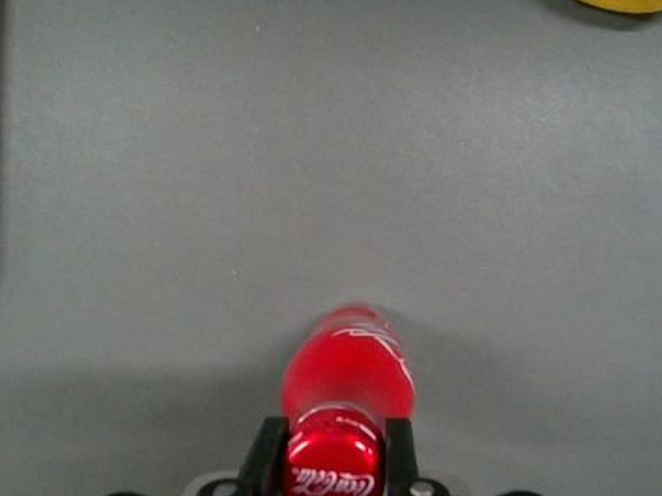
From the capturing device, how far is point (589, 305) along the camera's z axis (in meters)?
0.309

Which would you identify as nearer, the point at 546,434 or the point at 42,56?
the point at 546,434

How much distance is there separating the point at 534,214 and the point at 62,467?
0.321 metres

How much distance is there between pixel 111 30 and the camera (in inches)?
12.98

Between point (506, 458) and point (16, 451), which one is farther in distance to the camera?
point (16, 451)

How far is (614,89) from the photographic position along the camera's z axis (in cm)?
30.8

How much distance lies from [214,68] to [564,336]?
260 mm

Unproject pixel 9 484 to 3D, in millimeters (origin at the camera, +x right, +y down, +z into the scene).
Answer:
(-195, 144, 334)

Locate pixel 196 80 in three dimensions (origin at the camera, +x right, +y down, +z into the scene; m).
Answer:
(-0.079, -0.098, 0.326)

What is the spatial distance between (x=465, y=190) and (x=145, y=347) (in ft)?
0.695

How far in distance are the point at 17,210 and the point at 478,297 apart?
0.917 feet

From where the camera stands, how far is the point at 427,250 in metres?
0.316

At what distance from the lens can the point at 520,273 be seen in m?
0.312

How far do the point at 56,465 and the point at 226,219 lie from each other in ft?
0.597

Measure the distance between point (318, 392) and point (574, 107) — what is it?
24.0 cm

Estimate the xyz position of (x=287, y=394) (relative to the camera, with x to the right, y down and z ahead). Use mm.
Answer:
(-15, 49, 183)

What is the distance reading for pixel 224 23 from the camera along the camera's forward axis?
32.5cm

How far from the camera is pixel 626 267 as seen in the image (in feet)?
1.009

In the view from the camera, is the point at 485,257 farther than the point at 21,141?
No

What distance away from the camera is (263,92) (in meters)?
0.323

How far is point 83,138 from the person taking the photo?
331mm
